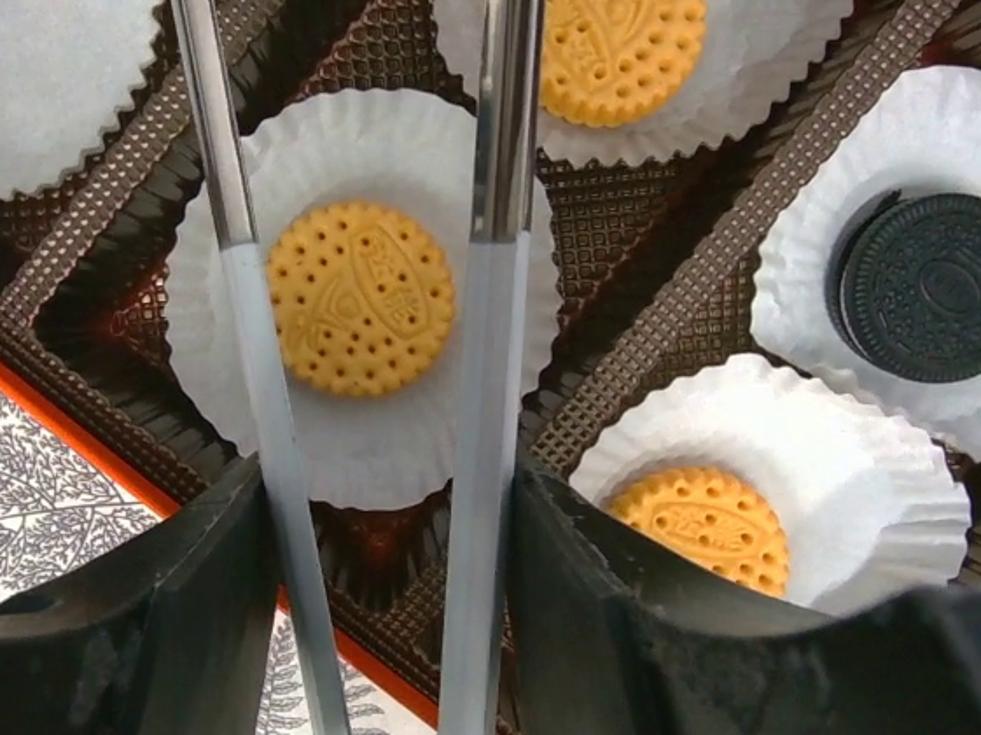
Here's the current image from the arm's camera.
- With a gradient filter shading the upper part of the frame, which of the black cookie @ (x=934, y=272) or the white paper liner @ (x=966, y=132) receives heavier shading?
- the white paper liner
- Suppose you stand behind the camera facing the same way. Which shoulder, left or right, is the white paper liner @ (x=966, y=132) closer to?
- right
- If the camera pans left, will the white paper liner @ (x=966, y=132) drift toward the middle of the frame?
- no
